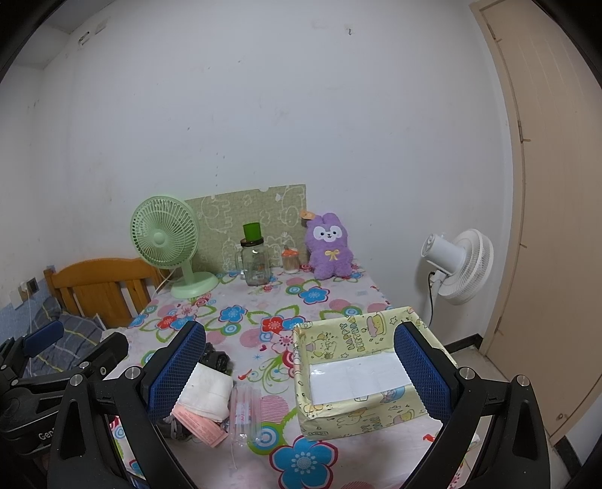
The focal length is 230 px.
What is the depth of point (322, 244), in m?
0.705
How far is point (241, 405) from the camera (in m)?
0.283
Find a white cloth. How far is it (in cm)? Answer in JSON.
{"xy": [205, 394], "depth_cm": 27.2}
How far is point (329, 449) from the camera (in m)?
0.221
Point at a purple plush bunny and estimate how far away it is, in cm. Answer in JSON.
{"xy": [331, 257], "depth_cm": 68.9}
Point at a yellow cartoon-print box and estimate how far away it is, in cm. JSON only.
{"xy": [352, 337], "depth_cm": 34.7}
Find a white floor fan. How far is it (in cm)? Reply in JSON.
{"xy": [462, 262], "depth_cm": 65.9}
